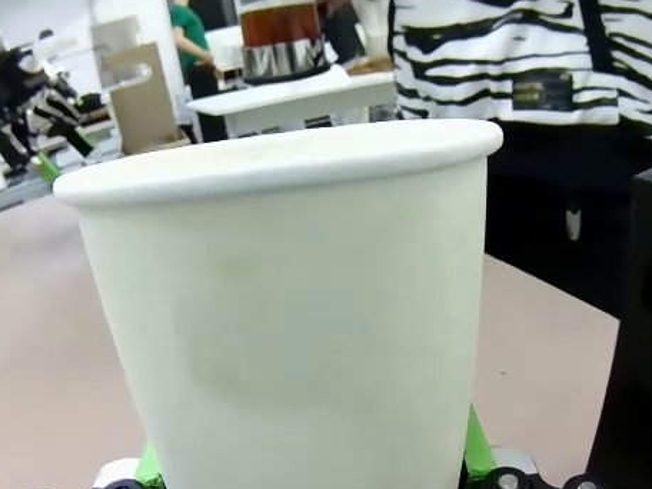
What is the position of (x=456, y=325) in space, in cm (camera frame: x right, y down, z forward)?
(2.1, 1.3, 8.1)

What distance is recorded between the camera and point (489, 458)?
0.348ft

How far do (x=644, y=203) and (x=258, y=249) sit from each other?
119 mm

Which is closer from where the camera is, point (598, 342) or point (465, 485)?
point (465, 485)

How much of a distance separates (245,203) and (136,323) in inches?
1.10

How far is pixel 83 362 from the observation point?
0.35 meters

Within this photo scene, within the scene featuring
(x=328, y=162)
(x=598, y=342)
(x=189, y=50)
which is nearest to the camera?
(x=328, y=162)

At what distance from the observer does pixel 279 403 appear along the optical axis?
0.238ft

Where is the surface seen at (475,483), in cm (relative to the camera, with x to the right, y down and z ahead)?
(3.3, 5.1, 10.2)

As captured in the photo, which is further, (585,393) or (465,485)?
(585,393)

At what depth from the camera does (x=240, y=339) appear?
69 millimetres

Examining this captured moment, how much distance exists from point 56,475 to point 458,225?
270 mm

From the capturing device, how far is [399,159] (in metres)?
0.06

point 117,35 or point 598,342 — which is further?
point 117,35

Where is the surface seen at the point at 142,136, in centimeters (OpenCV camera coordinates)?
(-25.3, -15.3, 68.7)

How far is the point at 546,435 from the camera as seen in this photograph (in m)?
0.23

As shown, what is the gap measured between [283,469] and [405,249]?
40 millimetres

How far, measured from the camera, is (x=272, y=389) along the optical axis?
72 millimetres

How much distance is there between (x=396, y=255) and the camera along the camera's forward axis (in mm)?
69

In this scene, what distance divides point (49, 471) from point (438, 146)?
28.3cm

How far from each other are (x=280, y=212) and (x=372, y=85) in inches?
73.69

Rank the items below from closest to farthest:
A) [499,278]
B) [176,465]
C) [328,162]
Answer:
[328,162], [176,465], [499,278]

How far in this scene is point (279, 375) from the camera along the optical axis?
7.1 cm
